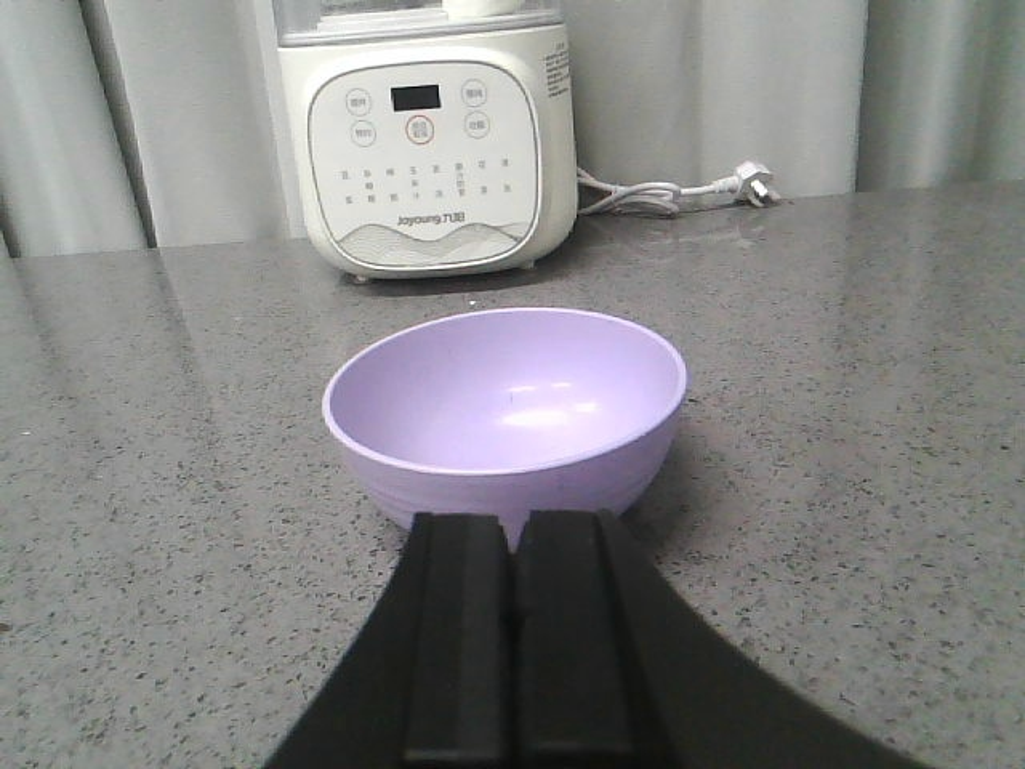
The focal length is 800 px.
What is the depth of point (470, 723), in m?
0.07
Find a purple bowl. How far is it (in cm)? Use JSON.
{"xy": [506, 415], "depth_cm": 34.0}
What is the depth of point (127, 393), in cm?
45.4
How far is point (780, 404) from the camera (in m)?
0.38
